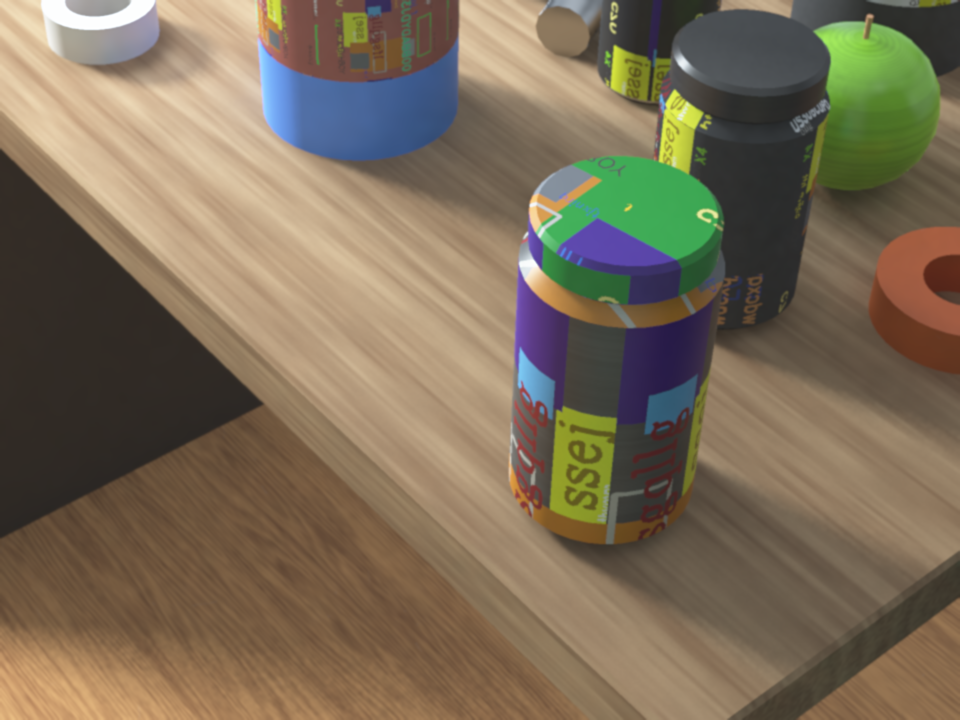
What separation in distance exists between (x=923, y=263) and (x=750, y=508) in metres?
0.140

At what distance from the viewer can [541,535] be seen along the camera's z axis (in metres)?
0.589

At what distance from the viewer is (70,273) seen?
63.70 inches

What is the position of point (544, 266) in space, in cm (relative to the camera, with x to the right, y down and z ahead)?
(1.9, -2.8, 52.0)

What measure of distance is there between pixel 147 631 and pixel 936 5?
3.662 ft

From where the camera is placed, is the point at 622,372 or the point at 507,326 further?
the point at 507,326

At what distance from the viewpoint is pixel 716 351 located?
66.1cm

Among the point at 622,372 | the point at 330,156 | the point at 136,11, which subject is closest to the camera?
the point at 622,372

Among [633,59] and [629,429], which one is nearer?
[629,429]

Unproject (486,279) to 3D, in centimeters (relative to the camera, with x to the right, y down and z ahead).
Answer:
(0.3, -3.2, 69.1)

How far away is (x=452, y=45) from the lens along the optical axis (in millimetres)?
743

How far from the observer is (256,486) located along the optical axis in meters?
1.812

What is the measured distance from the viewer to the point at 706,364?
1.795 feet

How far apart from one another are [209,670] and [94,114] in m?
0.956

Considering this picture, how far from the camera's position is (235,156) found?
2.458ft

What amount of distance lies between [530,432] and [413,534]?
3.02 inches

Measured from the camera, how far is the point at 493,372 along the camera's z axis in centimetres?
65.0

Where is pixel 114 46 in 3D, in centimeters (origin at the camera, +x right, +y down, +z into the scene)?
(-16.9, -14.5, 79.6)

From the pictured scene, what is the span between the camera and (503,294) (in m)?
0.684

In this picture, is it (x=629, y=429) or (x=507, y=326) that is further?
(x=507, y=326)

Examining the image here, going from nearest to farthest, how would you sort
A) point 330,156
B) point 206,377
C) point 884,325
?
point 884,325 < point 330,156 < point 206,377

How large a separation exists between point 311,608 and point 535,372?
1.186 m

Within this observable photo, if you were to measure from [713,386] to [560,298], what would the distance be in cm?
14.5
